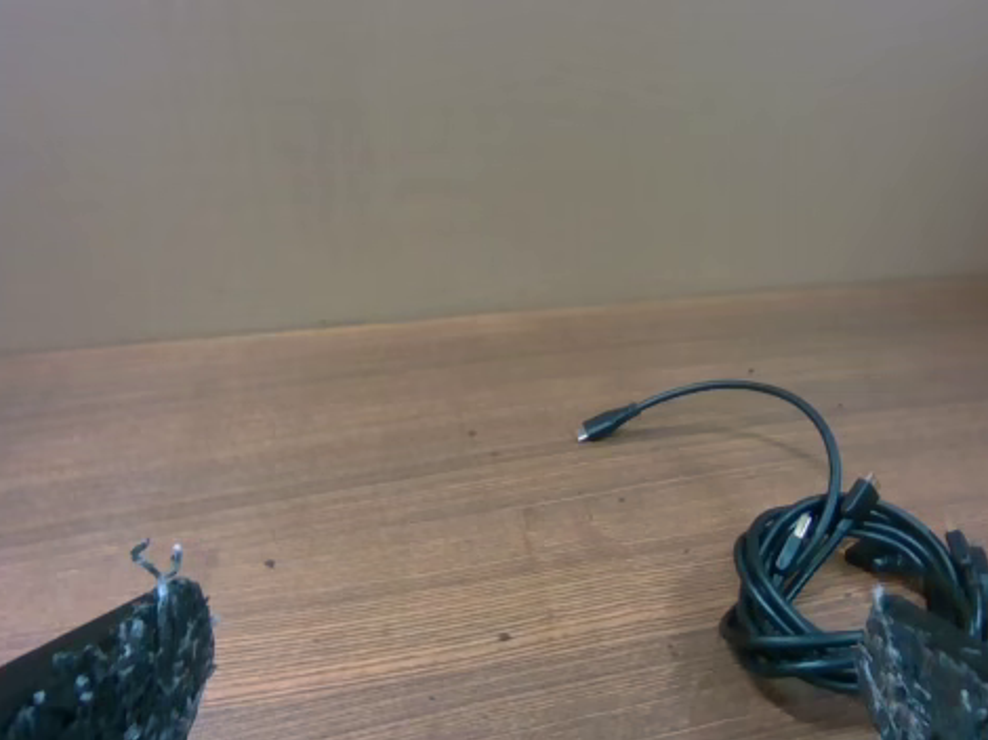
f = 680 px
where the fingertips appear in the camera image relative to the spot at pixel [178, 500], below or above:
below
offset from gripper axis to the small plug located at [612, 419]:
right: 0.04 m and down: 0.15 m
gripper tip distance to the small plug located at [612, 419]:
0.36 m
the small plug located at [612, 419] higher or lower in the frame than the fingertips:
higher
